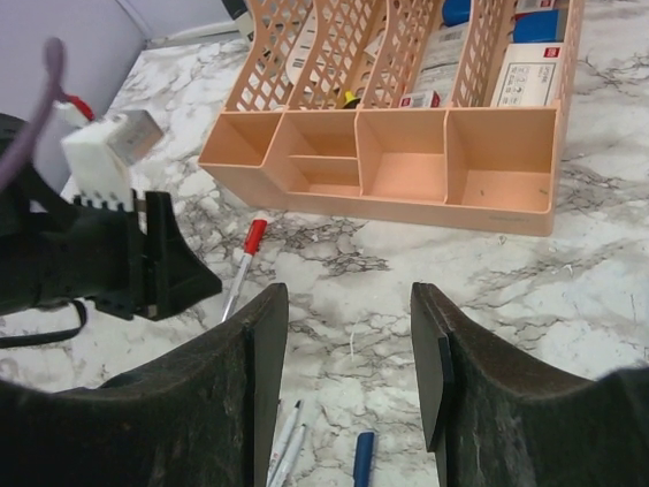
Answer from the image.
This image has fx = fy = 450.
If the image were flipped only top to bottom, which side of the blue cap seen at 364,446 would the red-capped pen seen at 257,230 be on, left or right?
left
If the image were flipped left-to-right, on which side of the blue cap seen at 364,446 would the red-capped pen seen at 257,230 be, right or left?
right
